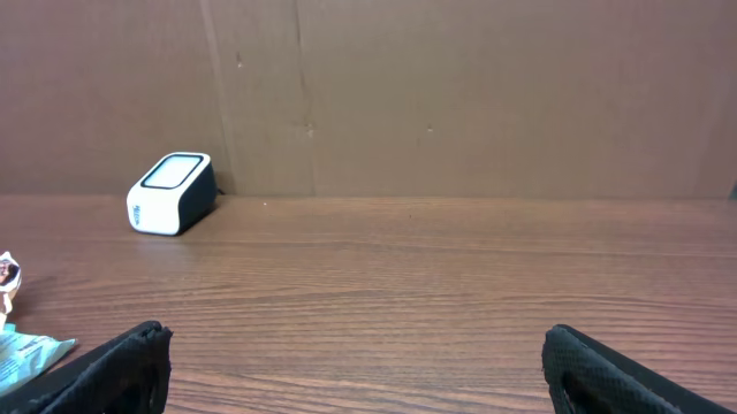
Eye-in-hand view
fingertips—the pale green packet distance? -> 0.371 m
